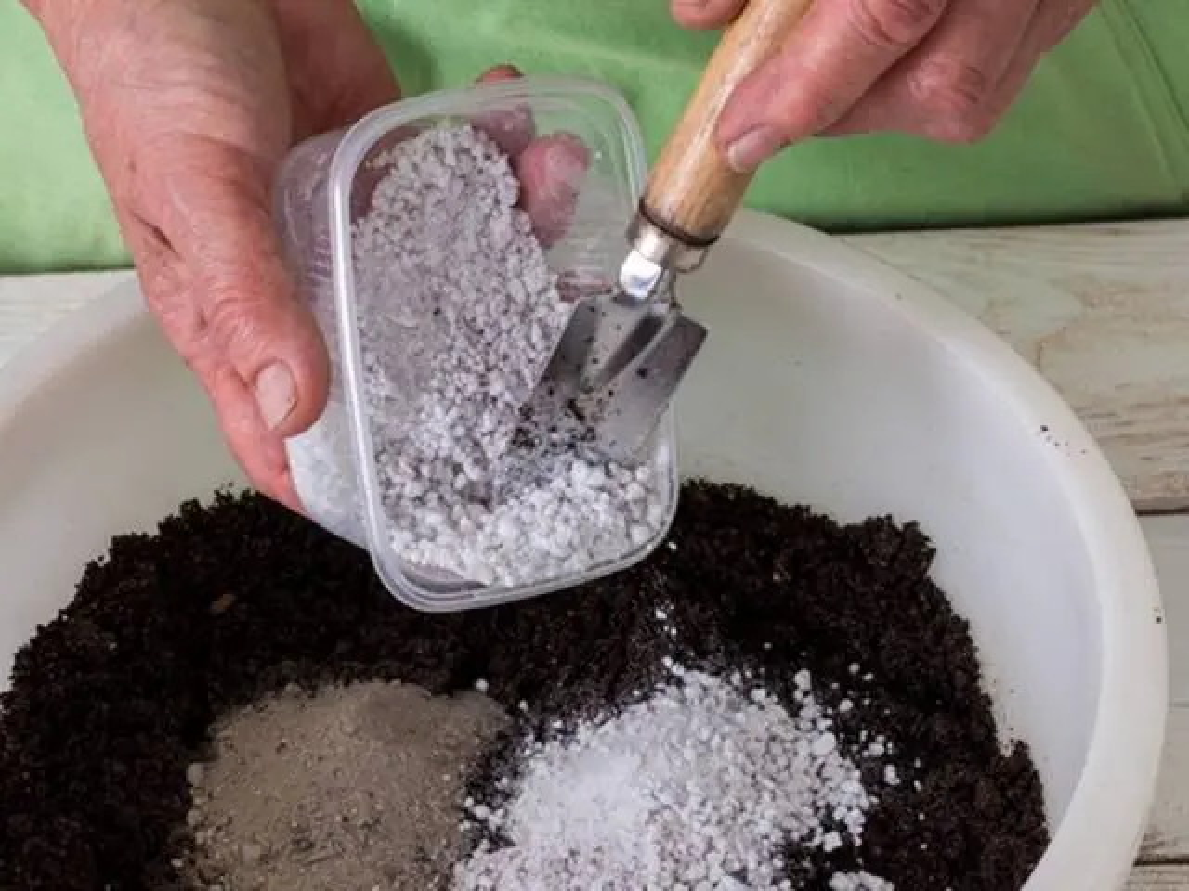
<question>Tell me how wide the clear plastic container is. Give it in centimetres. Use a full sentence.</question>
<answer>The width across the clear plastic container works out to 9.3 centimetres.</answer>
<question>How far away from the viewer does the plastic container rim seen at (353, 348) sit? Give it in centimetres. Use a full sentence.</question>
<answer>Relative to the camera, the plastic container rim seen at (353, 348) sits at a depth of 59.4 centimetres.</answer>
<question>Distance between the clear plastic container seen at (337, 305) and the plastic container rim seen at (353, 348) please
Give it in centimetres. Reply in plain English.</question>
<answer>Straight-line distance, the clear plastic container seen at (337, 305) to the plastic container rim seen at (353, 348): 1.3 centimetres.</answer>
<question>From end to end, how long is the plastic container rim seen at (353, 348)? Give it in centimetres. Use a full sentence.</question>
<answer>In the real world, the longest dimension of the plastic container rim seen at (353, 348) is about 11.9 centimetres.</answer>
